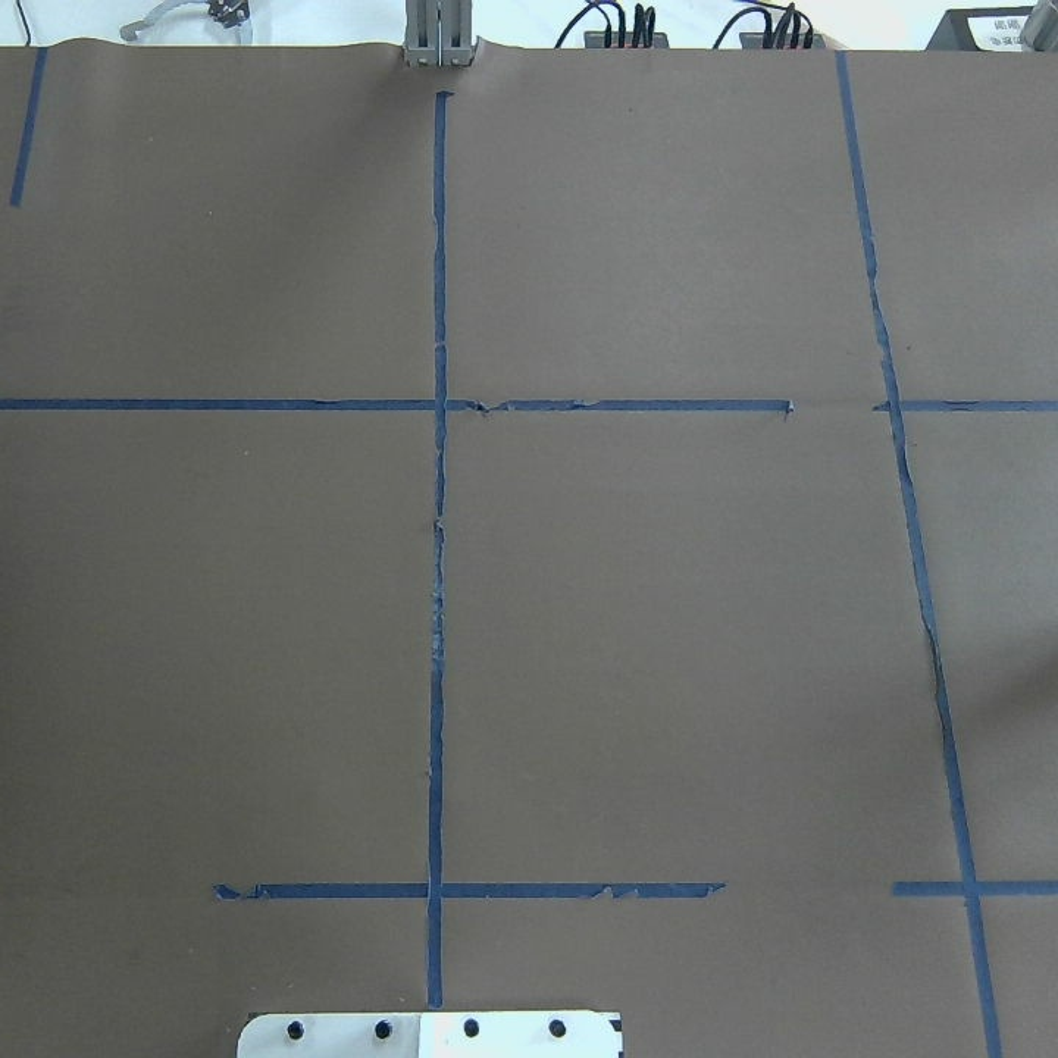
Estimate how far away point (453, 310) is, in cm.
93.3
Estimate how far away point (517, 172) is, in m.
0.985
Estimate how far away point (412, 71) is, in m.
1.024
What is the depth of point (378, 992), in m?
0.733
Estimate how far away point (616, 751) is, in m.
0.792
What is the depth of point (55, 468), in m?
0.874
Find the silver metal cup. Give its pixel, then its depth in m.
(1052, 25), 1.075 m
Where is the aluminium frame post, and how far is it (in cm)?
(437, 33), 99.1 cm
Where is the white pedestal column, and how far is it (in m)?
(351, 1033), 0.708 m
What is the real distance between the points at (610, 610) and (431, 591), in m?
0.146
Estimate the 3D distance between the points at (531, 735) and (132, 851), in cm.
31.0
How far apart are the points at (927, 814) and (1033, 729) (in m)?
0.111
